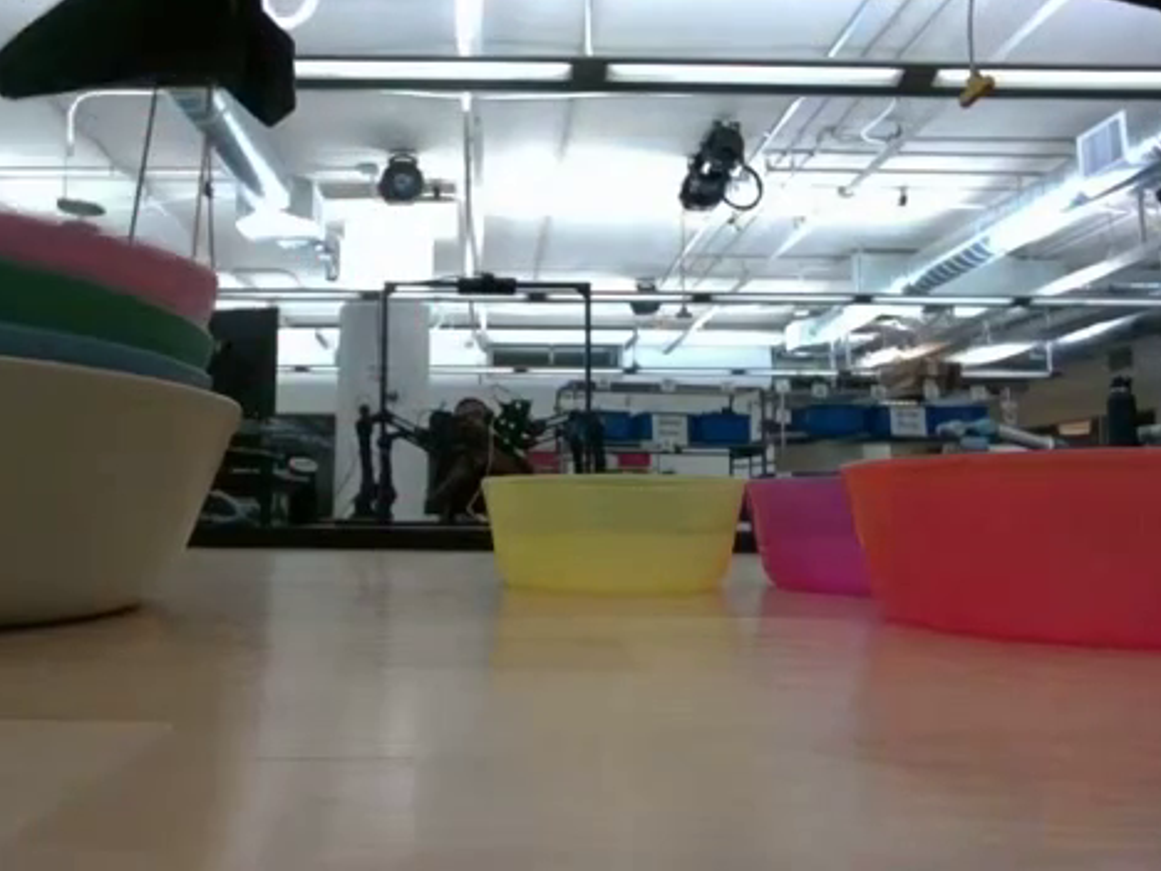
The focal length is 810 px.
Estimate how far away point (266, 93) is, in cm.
30.2
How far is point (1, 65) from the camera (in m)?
0.242
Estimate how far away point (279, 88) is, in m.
0.306
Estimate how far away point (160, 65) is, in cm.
26.1
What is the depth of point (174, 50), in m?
0.260
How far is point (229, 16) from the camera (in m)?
0.288
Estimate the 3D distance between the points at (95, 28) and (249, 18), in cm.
6.4
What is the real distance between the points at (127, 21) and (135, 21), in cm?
0.2
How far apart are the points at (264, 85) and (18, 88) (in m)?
0.084
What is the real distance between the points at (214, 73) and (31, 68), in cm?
5.6
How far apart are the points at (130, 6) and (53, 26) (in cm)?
2.5
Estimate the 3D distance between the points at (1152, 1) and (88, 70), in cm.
43.6
